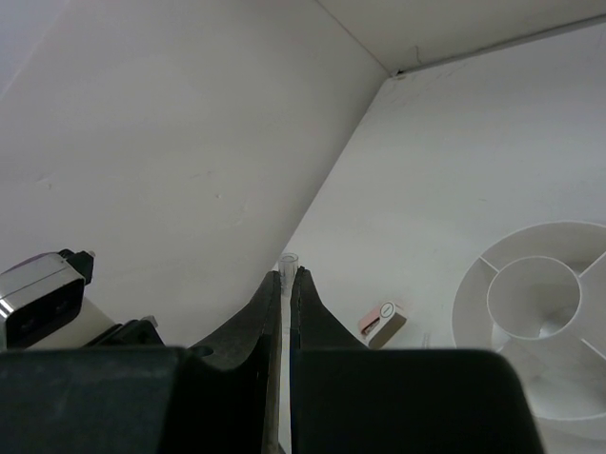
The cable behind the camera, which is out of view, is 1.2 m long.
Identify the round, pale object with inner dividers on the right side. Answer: It is a round container divided into compartments.
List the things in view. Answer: Black gripper, divided round container, small pinkish-and-dark block, white surface, pale wall
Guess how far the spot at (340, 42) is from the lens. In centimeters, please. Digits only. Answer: 81.2
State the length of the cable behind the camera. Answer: The cable behind the camera is 1.2 m long.
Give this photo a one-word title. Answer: Workspace
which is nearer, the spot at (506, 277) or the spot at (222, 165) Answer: spot at (506, 277)
